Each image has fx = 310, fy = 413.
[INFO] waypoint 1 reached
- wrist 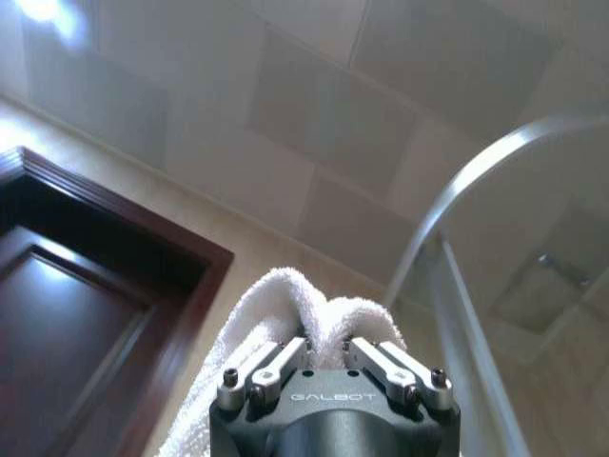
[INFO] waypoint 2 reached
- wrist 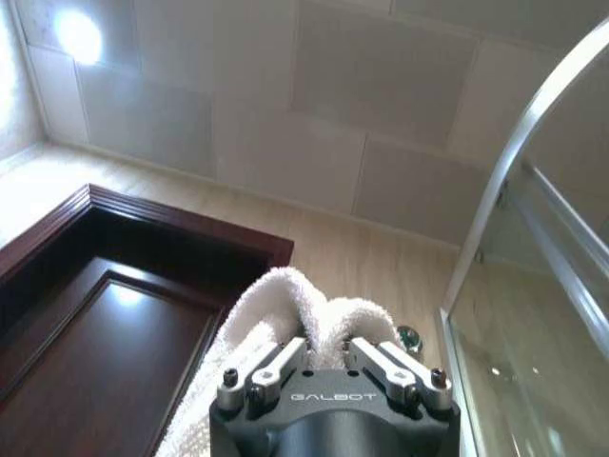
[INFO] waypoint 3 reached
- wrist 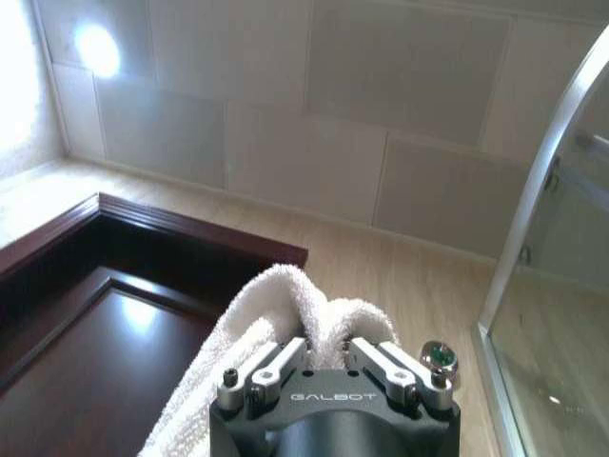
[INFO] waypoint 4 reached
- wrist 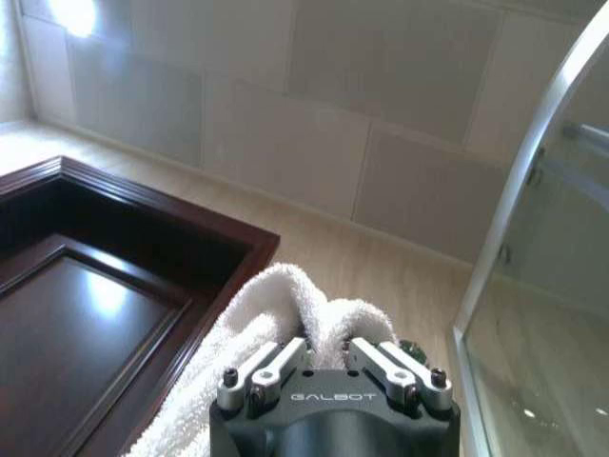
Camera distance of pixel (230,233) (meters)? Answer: approx. 0.925 metres
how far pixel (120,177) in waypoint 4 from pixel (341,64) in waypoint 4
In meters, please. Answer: approx. 0.778 metres
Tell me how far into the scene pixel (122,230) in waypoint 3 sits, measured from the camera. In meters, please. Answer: approx. 1.061 metres
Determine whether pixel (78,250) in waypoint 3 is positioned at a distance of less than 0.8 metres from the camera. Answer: no
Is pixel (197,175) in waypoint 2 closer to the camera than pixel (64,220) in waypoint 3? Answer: no
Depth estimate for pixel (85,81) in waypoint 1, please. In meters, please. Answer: approx. 1.203 metres
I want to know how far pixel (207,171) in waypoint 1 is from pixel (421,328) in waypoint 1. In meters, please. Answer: approx. 0.937 metres
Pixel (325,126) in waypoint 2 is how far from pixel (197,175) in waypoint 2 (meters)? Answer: approx. 0.582 metres
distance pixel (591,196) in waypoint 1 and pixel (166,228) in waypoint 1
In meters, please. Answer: approx. 1.491 metres
